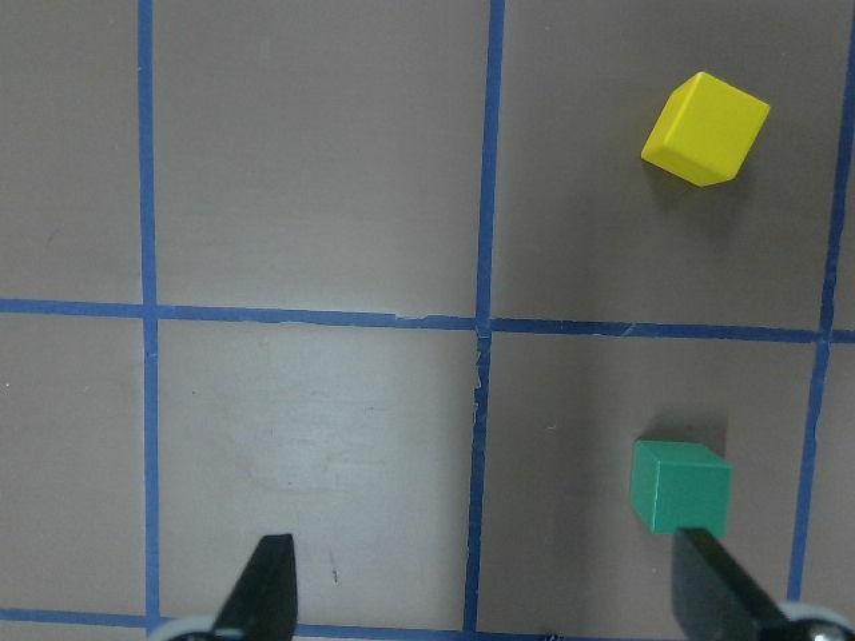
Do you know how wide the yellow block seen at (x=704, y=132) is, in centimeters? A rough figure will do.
roughly 6 cm
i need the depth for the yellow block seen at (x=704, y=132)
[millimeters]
Approximately 377 mm.
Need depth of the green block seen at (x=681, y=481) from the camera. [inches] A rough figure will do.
Estimated at 16 in.
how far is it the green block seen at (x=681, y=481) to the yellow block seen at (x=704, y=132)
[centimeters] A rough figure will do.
About 22 cm, straight-line.
